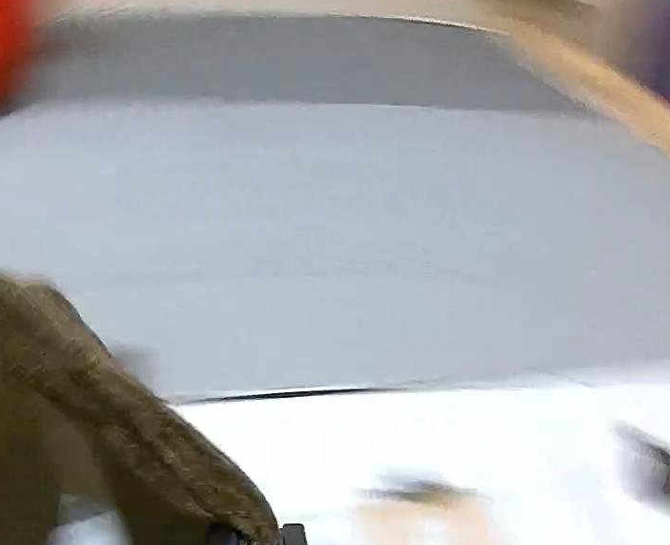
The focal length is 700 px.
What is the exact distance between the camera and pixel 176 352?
0.418 metres

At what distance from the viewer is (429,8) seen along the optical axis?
1280 mm

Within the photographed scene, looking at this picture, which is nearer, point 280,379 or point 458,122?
point 280,379

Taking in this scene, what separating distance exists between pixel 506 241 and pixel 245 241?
0.220 m

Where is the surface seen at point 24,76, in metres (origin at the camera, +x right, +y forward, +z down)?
(-0.391, 0.828, -0.265)

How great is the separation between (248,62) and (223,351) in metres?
0.618

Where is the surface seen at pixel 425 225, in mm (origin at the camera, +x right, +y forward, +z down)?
(76, 594, -40)

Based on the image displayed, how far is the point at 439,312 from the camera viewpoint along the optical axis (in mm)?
486

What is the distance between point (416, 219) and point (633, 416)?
0.256 m

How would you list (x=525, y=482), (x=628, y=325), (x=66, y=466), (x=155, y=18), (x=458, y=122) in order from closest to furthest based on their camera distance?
1. (x=66, y=466)
2. (x=525, y=482)
3. (x=628, y=325)
4. (x=458, y=122)
5. (x=155, y=18)

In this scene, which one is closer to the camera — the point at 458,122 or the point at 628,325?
the point at 628,325

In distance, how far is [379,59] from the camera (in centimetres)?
101.2

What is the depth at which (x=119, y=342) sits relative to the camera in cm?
41.9

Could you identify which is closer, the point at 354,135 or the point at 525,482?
the point at 525,482

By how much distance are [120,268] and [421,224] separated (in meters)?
0.252

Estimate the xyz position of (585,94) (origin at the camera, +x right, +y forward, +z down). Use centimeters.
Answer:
(38.9, 102.6, -28.2)

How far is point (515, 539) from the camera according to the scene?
1.079 feet

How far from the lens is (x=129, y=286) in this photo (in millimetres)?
469

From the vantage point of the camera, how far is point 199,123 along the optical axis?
732 mm

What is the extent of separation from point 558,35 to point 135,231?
1074 millimetres

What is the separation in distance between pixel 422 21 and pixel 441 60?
262 millimetres

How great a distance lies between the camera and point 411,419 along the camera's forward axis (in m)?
0.393

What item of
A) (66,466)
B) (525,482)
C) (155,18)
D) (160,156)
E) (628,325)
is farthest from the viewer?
(155,18)
